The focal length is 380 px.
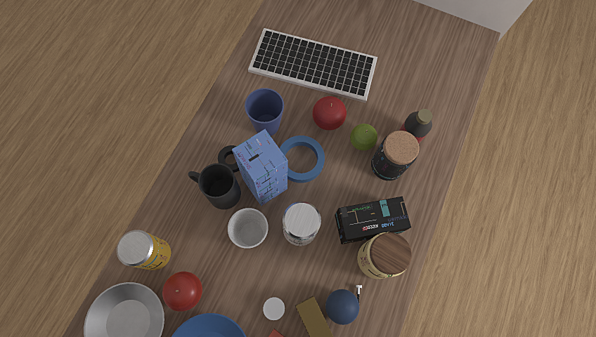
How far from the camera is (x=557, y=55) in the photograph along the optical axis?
6.203ft

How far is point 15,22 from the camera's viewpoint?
1.865 meters

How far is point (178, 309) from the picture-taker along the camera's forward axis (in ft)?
2.381

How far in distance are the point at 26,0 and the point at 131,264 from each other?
1.910 metres

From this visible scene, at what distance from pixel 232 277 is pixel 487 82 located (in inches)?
63.15

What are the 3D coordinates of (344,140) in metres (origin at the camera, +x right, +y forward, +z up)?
(0.111, 0.903, 0.067)

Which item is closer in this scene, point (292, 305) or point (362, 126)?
point (292, 305)

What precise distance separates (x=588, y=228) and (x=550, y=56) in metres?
0.853

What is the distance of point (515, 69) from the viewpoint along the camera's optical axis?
185.7 cm

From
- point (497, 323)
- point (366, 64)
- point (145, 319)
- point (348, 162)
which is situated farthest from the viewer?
point (497, 323)

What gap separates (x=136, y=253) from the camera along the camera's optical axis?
27.12 inches

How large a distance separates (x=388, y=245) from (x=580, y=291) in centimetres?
133.0

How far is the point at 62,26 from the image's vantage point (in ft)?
6.117

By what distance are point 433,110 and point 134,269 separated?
2.539 ft

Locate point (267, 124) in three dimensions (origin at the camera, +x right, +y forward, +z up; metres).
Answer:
(-0.065, 0.811, 0.093)

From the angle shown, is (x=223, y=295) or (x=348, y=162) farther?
(x=348, y=162)

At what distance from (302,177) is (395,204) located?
8.16 inches

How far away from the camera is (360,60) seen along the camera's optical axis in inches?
37.55

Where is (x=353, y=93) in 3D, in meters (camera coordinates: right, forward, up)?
(0.134, 0.925, 0.183)

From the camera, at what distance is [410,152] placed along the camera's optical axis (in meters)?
0.764

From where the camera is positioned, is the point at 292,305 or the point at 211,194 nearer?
the point at 292,305

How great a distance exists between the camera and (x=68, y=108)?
1.727 m

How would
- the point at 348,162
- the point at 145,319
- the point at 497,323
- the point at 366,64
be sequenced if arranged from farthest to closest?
the point at 497,323 → the point at 366,64 → the point at 348,162 → the point at 145,319
